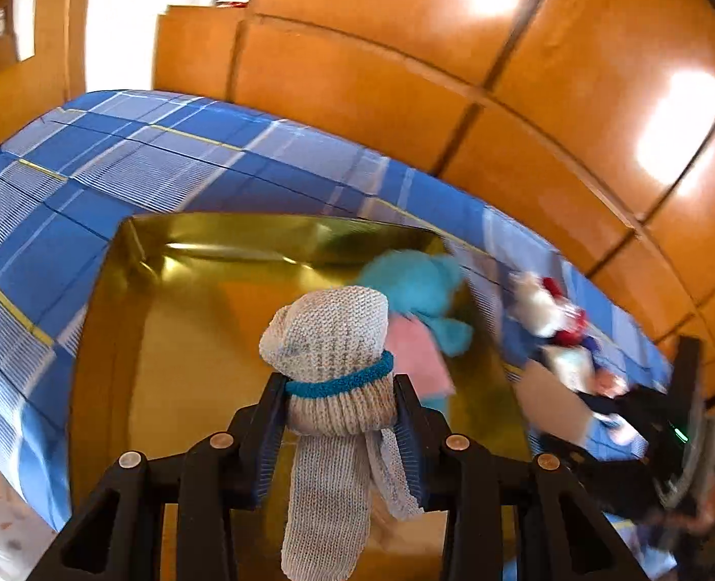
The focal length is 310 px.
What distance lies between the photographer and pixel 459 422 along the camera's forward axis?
0.727 feet

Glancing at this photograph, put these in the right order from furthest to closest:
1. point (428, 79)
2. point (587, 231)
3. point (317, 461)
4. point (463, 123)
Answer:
point (587, 231)
point (463, 123)
point (428, 79)
point (317, 461)

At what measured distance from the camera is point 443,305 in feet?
0.706

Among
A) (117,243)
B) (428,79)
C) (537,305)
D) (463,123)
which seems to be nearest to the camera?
(117,243)

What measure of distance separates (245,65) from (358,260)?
15.85 inches

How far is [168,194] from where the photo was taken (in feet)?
0.875

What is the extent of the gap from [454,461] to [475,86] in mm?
458

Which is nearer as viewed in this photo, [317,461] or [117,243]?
[317,461]

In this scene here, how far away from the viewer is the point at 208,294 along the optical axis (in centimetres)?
21.9

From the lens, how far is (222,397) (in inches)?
7.07

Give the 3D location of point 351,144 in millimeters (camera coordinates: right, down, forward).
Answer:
(-7, -212, 422)

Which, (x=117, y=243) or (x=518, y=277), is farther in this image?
(x=518, y=277)

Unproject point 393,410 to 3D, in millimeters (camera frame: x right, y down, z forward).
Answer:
(13, 41, 103)

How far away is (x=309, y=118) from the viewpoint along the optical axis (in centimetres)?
44.7

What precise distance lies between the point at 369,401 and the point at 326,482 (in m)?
0.032

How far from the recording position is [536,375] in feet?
0.810

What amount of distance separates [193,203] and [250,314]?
0.140m

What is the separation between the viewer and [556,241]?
0.483 meters

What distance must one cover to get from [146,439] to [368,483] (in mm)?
142

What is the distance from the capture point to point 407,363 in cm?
19.4

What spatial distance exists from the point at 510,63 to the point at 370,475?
478 millimetres

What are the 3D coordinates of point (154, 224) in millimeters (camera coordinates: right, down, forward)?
(-151, -51, 196)

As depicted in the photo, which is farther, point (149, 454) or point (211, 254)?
point (211, 254)
